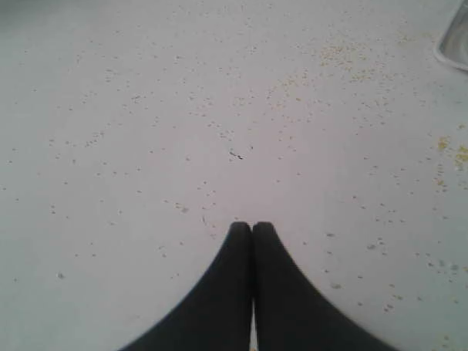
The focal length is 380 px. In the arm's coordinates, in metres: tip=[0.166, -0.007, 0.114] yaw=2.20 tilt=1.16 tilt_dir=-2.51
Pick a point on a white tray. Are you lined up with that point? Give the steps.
White tray: pixel (455, 45)
Where the gripper would land if lowered straight down: below the image
Offset right in the image ≈ 0.235 m
Offset up in the image ≈ 0.332 m
Image right, in the arm's axes = (cos(yaw), sin(yaw)) = (cos(2.20), sin(2.20)) = (-0.589, 0.808)
Image up, in the arm's axes = (-sin(yaw), cos(yaw)) = (-0.808, -0.589)
Move = offset right × image right + offset up × image up = 0.235 × (-0.589, 0.808) + 0.332 × (-0.808, -0.589) = (-0.407, -0.006) m
Goal = tip + move = (0.166, -0.007) + (-0.407, -0.006) = (-0.241, -0.013) m
Length of the move = √((-0.407)² + (-0.006)²) = 0.407 m
Lined up (within 0.02 m)? 0.407 ≥ 0.02, so no
